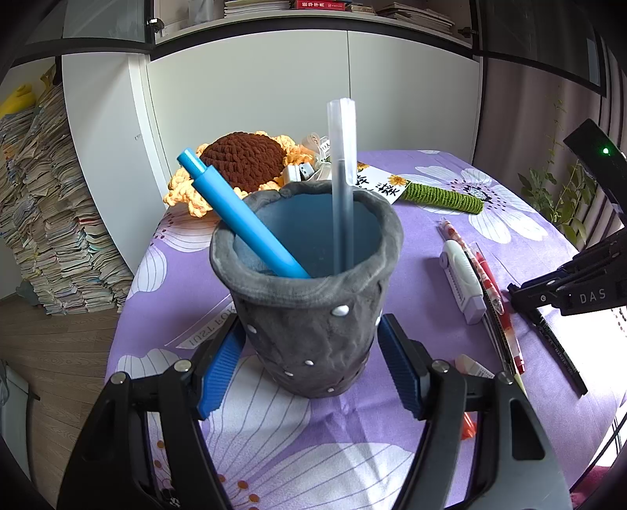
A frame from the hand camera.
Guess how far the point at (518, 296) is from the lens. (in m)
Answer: ~0.146 m
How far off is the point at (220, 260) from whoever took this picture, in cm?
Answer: ~7.4 cm
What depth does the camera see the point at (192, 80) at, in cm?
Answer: ~41.4 cm
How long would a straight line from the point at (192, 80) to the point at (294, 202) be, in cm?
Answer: ~58.6 cm
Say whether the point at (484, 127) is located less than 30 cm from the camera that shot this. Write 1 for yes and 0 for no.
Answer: 0
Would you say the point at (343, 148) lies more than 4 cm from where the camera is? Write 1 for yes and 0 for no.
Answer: 1
